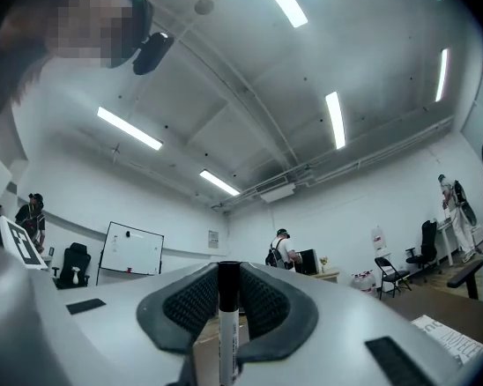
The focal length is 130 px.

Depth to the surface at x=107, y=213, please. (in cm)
194 cm
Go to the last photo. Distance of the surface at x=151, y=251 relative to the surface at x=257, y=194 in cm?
314 cm
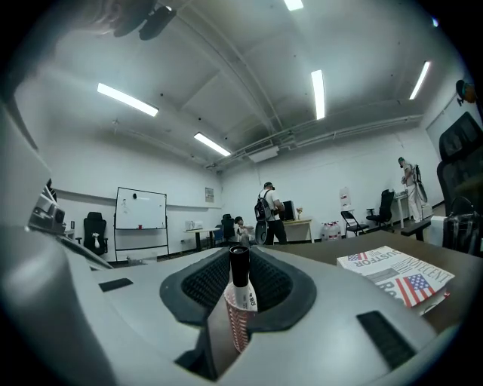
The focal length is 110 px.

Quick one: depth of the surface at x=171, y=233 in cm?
281 cm
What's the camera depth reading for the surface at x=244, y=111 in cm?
260 cm
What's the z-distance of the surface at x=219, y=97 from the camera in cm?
211 cm
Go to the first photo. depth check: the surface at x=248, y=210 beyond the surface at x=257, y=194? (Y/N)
Y
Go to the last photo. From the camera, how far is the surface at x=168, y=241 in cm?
251 cm
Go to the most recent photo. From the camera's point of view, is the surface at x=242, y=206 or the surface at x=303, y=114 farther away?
The surface at x=242, y=206
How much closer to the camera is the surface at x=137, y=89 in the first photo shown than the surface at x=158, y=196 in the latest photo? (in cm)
101 cm
